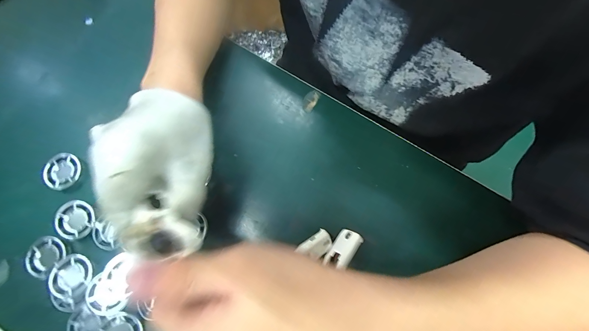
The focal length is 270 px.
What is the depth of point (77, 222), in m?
0.280
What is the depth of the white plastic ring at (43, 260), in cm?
27.6
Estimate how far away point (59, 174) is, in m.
0.296
